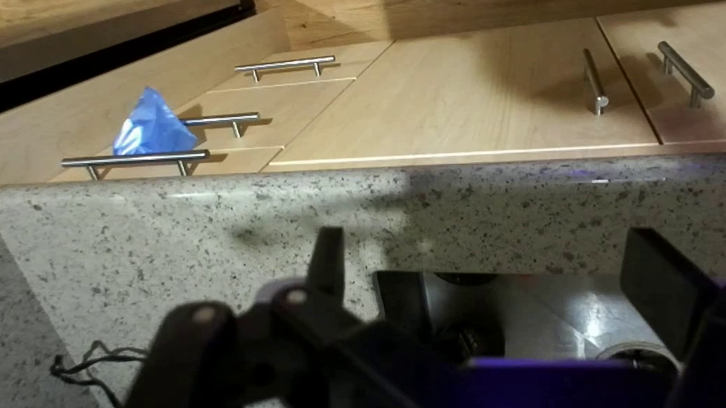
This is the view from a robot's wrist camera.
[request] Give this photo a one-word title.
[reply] Kitchen
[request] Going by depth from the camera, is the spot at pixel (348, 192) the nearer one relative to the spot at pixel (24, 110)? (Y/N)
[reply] Y
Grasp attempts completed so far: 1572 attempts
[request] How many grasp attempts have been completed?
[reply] 1572 attempts
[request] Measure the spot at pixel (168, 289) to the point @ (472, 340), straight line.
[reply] Just about 0.341 meters.
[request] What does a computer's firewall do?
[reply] It monitors network traffic and blocks connections that its rules don't allow.
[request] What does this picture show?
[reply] A black gripper is in front of a speckled grey countertop, with light wood cabinets with metal bar handles and something crumpled and blue by the drawers.
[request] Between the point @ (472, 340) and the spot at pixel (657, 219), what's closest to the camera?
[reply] The spot at pixel (657, 219) is nearer the lens.
